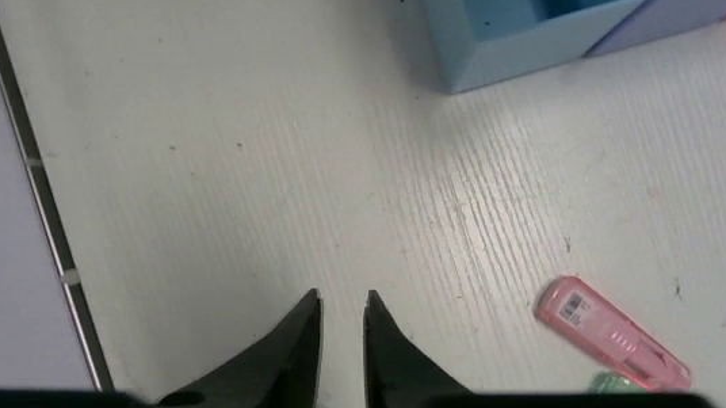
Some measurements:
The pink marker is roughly 2.4 cm across.
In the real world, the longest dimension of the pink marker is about 8.5 cm.
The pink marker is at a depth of 26.0 cm.
